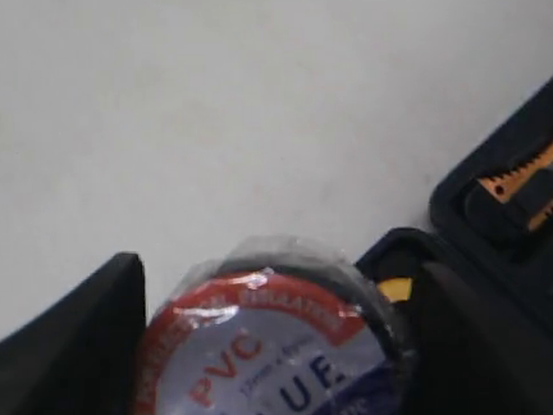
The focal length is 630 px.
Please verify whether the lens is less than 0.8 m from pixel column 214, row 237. yep
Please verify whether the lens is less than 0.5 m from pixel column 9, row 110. yep
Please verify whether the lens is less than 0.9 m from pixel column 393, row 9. yep
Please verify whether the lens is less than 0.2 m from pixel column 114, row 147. nope
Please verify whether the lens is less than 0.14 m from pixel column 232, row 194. nope
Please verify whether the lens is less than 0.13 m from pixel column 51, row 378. yep
